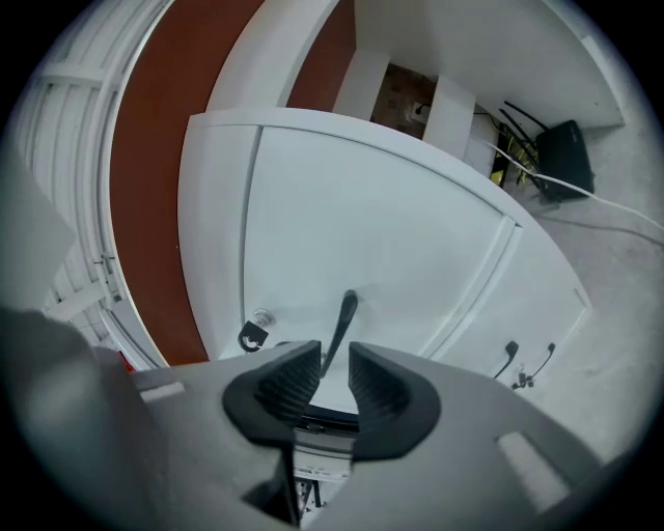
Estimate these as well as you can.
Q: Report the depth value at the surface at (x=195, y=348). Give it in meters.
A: about 0.164 m
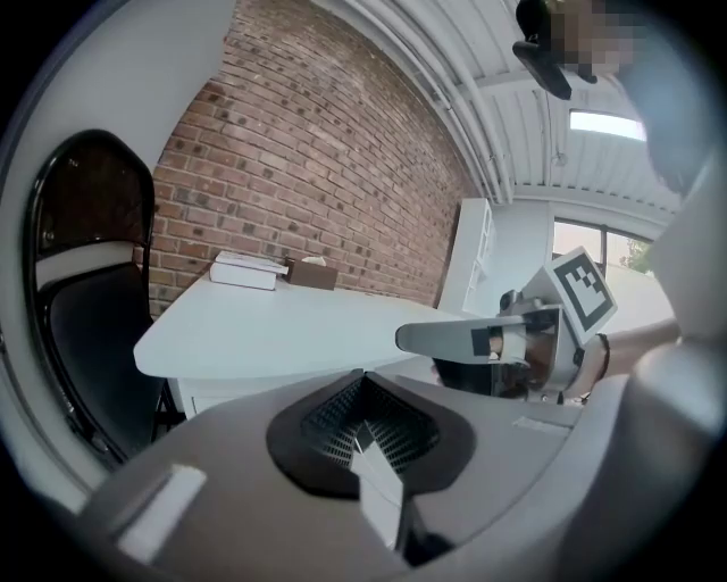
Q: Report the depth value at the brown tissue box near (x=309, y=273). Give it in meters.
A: about 0.656 m
